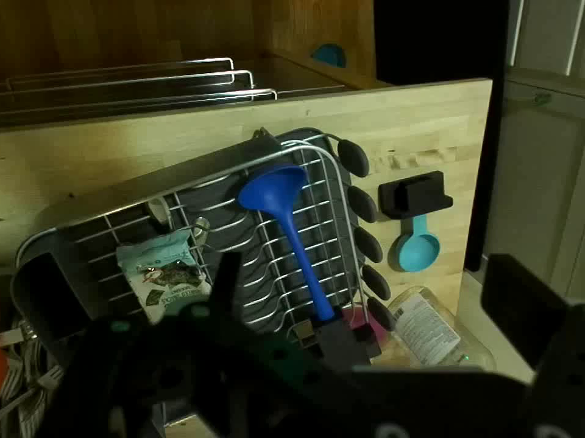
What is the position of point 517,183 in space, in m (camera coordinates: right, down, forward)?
(0.597, -0.095, 1.216)

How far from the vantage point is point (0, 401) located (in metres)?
0.609

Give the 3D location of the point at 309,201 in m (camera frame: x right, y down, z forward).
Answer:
(0.022, -0.024, 0.588)

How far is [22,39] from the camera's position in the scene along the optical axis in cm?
122.5

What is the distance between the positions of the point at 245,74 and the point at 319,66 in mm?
177

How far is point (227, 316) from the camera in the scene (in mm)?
114

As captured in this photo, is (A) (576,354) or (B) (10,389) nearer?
(A) (576,354)

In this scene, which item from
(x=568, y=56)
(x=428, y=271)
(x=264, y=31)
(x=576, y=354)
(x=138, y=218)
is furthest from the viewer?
(x=264, y=31)

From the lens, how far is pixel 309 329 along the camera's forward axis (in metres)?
0.679

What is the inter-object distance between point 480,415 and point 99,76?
1260 mm

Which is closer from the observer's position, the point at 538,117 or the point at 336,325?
the point at 336,325

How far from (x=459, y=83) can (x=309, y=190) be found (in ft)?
0.892

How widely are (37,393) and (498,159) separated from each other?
3.995 feet

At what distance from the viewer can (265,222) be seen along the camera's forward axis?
1.919 feet

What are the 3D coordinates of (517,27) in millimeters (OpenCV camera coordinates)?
(551, -470, 1121)

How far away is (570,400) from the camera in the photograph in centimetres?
7.9

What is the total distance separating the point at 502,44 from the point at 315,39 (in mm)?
588

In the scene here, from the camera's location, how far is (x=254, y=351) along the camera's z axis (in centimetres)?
9.2

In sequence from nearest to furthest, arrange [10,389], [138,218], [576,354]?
[576,354] < [138,218] < [10,389]

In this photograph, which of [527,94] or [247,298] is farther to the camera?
[527,94]

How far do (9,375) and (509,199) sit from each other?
1.218 metres

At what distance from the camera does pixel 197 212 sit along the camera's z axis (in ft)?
1.816

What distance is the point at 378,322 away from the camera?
2.059ft
